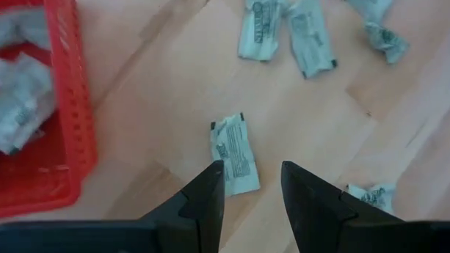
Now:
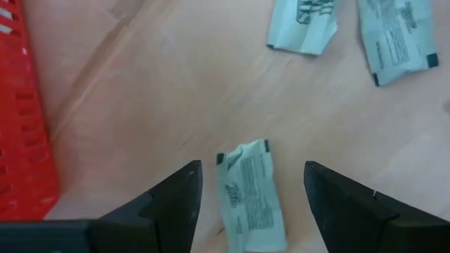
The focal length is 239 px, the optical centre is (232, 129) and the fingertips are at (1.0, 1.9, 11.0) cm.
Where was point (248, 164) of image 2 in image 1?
[231, 130]
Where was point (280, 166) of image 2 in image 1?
[252, 130]
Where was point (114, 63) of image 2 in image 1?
[142, 66]
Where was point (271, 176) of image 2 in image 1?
[246, 138]
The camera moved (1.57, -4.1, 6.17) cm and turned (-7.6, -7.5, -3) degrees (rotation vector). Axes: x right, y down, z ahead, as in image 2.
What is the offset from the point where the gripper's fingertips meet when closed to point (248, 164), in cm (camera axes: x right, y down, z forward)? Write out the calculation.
Match in image 1: (231, 130)
Lens distortion: small
With the camera's turn undone = (231, 130) rotated by (7.6, 7.5, 3) degrees = (263, 99)
Shift in y = 99 - 164 = -65 px
Pixels from centre = 99 - 129 = -30 px
Depth = (focal length * move down - pixels from centre * move ahead) / shift = (239 * (-4.1) - (-30) * 6.17) / (-65) = (-979.9 - (-185.1)) / (-65) = -794.8 / (-65) = 12.2 cm
Right of the camera = (x - centre x) * depth / focal length = (248 - 232) * 12.2 / 239 = 0.8 cm
Down from the camera = (y - centre y) * depth / focal length = (164 - 129) * 12.2 / 239 = 1.8 cm
Offset = (right, down, depth) - fingertips = (0.8, 1.8, 12.2) - (1.0, 1.9, 11.0) = (-0.2, -0.1, 1.2) cm
Between the fingers? maybe
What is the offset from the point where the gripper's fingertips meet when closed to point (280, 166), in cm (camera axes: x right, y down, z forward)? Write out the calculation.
Match in image 1: (252, 130)
Lens distortion: small
With the camera's turn undone = (252, 130) rotated by (7.6, 7.5, 3) degrees = (285, 100)
Shift in y = 100 - 166 = -66 px
Pixels from centre = 100 - 129 = -29 px
Depth = (focal length * move down - pixels from centre * move ahead) / shift = (239 * (-4.1) - (-29) * 6.17) / (-66) = (-979.9 - (-178.93)) / (-66) = -800.97 / (-66) = 12.1 cm
Right of the camera = (x - centre x) * depth / focal length = (280 - 232) * 12.1 / 239 = 2.4 cm
Down from the camera = (y - centre y) * depth / focal length = (166 - 129) * 12.1 / 239 = 1.9 cm
Offset = (right, down, depth) - fingertips = (2.4, 1.9, 12.1) - (1.0, 1.9, 11.0) = (1.4, 0.0, 1.1) cm
Between the fingers? maybe
